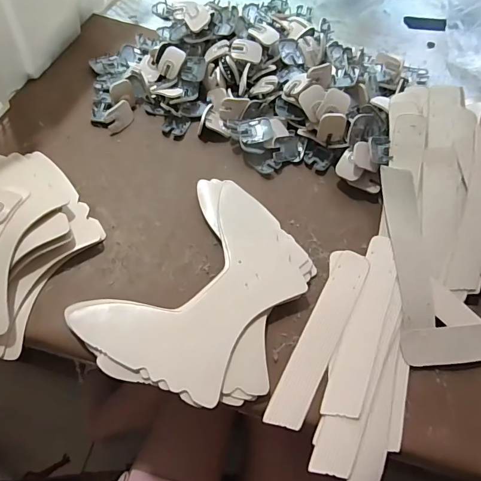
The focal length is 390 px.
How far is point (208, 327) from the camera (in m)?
0.367
